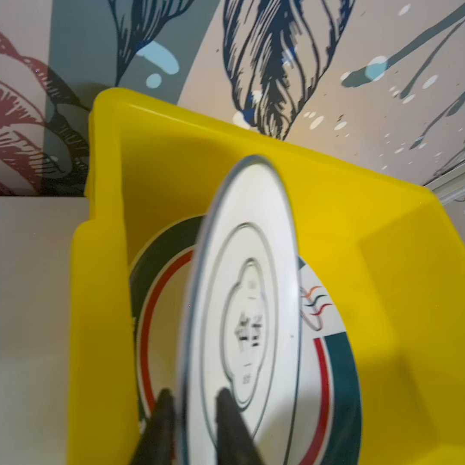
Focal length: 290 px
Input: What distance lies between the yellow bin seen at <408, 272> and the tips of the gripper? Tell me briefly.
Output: 33.3 cm away.
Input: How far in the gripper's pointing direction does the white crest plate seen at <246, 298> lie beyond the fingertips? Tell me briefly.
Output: 5.8 cm from the fingertips.
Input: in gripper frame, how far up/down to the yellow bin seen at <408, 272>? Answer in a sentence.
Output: Shift 9.0 cm down.
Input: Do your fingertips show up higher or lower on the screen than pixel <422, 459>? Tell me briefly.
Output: The fingertips are higher in the 2D image.
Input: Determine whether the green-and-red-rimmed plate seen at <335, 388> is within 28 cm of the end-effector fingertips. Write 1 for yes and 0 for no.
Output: 1
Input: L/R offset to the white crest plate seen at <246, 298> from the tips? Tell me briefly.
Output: Estimate: 2.8 cm to the right.
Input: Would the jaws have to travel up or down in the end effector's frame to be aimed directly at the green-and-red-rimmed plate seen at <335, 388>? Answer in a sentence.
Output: Move the gripper down.
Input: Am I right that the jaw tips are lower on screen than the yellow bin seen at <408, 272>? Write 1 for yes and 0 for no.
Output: 1.
